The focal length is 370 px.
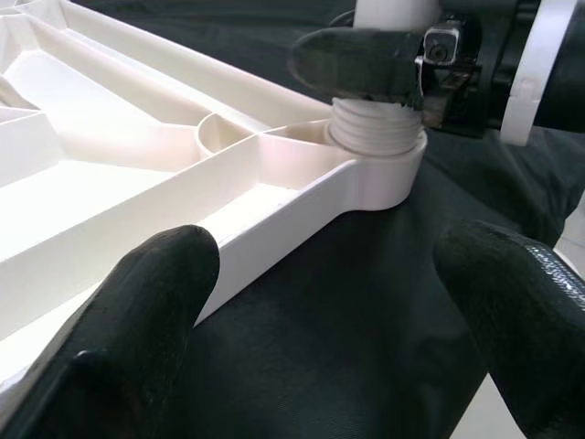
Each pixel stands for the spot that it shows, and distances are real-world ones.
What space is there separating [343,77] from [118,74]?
7.54 inches

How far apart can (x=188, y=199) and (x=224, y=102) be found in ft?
0.406

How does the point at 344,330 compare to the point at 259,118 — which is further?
the point at 259,118

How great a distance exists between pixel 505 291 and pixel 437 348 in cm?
7.6

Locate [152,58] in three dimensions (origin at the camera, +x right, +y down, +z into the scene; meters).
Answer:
(-0.116, -0.128, 0.297)

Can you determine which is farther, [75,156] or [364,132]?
[75,156]

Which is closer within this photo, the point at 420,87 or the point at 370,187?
the point at 420,87

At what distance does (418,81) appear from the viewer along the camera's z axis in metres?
0.128

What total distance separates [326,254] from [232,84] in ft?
0.464

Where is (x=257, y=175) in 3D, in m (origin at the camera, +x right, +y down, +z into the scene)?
(-0.020, -0.022, 0.188)

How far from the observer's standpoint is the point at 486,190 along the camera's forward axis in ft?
0.670

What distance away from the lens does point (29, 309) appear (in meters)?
0.125

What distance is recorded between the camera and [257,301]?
0.152 meters

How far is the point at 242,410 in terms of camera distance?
12.2 centimetres

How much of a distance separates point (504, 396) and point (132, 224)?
5.09 inches

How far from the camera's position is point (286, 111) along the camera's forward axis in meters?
0.222

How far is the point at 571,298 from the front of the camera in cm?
6.1

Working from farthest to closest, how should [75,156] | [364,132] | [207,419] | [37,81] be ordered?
[37,81] → [75,156] → [364,132] → [207,419]

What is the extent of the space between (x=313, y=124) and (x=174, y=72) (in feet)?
0.518

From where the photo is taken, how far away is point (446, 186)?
0.676ft

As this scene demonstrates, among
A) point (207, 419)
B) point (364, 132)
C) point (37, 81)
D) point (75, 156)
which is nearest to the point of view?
point (207, 419)

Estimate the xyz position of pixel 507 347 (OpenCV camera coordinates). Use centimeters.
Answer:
(4.0, 2.4, 6.9)

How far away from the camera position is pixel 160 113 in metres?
0.240
